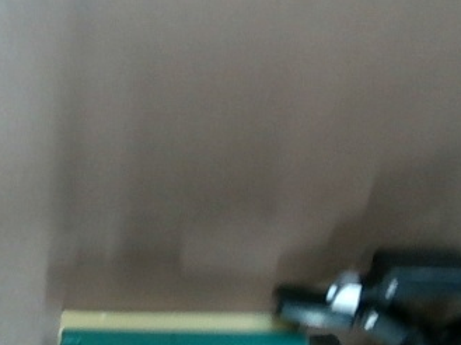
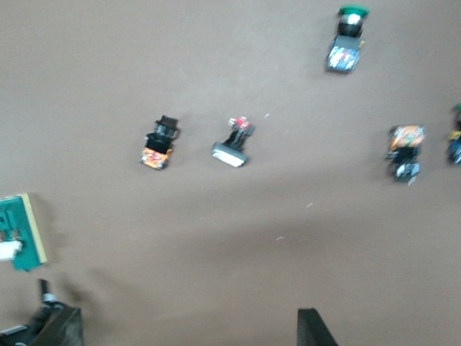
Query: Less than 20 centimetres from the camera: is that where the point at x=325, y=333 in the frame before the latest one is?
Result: No
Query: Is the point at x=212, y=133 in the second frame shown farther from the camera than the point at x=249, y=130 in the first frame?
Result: Yes
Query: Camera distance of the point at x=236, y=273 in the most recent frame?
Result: 57.5 centimetres
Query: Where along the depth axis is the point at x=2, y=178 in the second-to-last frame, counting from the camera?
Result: 23.7 centimetres
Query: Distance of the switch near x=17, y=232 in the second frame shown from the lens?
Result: 56.5 centimetres
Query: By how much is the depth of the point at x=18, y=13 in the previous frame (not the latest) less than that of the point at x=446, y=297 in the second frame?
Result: 33.2 centimetres
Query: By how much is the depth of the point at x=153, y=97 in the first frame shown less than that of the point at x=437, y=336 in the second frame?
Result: 31.7 centimetres
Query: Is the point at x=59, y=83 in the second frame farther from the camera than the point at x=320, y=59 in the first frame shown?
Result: Yes
